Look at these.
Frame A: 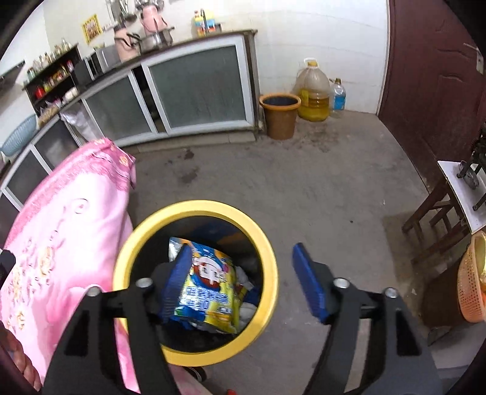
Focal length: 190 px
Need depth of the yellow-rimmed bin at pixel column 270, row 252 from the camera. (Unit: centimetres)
About 24.7cm

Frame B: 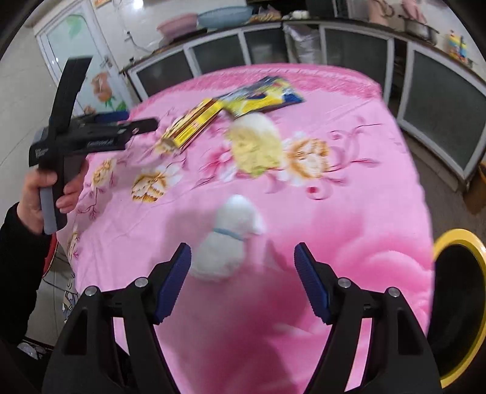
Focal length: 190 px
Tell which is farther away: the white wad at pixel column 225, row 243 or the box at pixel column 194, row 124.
The box

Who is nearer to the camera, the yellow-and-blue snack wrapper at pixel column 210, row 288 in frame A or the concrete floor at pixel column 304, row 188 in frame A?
The yellow-and-blue snack wrapper

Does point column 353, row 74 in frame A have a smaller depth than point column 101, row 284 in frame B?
No

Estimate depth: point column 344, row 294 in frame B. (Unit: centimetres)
About 6.6cm

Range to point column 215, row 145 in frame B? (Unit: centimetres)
About 29.6cm

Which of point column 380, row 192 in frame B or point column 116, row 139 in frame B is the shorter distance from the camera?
Point column 116, row 139 in frame B

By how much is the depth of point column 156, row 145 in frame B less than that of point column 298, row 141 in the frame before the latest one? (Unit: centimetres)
84.7cm

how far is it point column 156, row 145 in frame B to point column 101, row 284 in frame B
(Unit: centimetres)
About 28.4cm

